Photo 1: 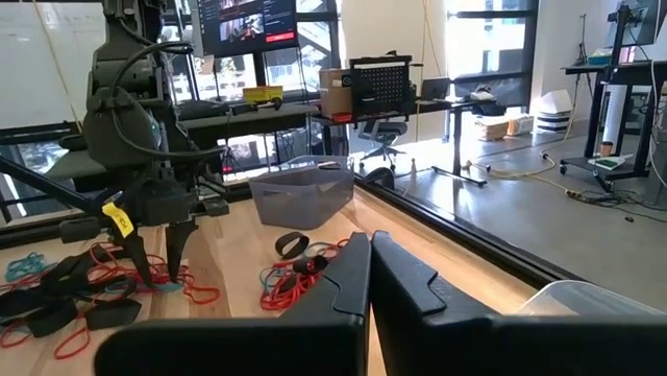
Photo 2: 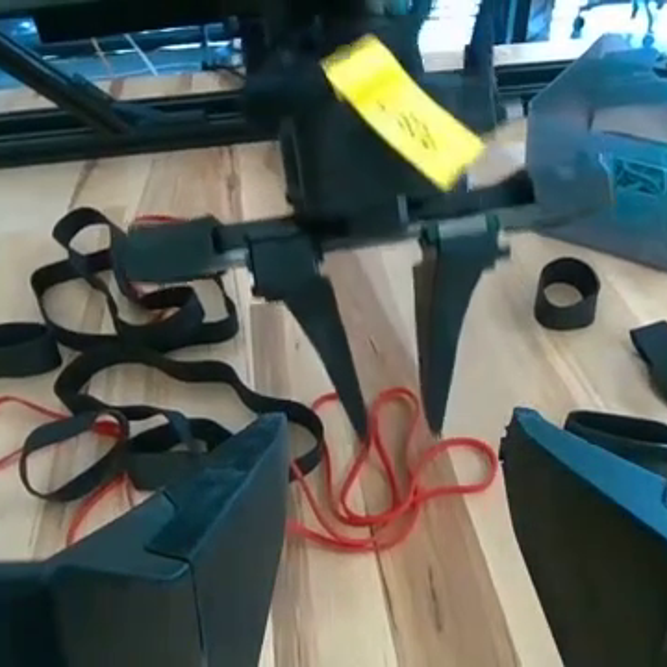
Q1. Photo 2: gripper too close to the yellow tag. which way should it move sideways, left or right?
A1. left

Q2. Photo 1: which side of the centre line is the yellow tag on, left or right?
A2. left

